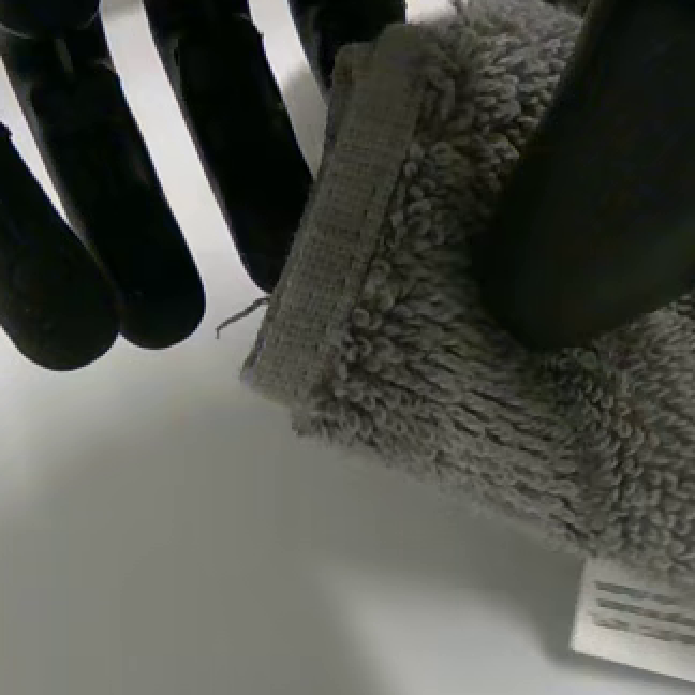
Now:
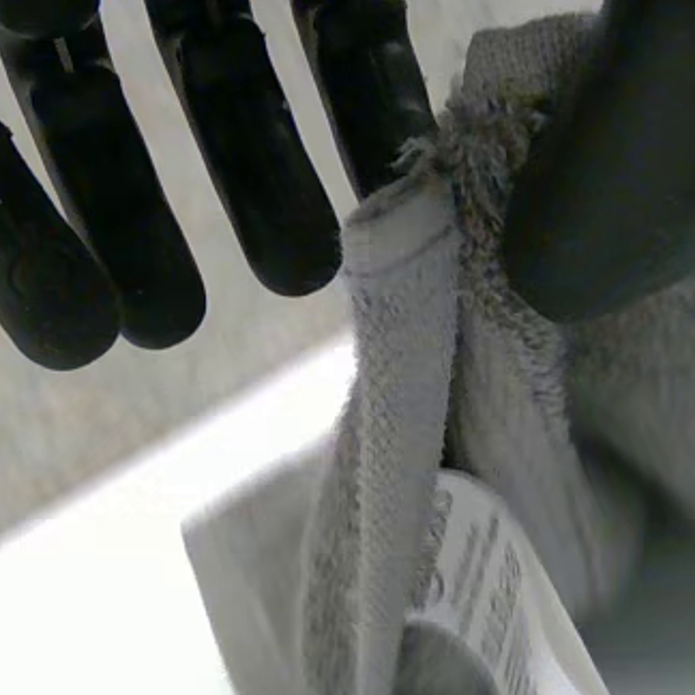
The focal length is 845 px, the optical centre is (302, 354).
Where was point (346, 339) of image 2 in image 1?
hidden
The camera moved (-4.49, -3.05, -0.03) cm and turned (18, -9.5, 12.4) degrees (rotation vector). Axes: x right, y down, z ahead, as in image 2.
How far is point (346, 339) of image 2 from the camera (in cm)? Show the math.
In image 1: hidden, so can't triangulate
Depth by eye ≈ 63.7 cm
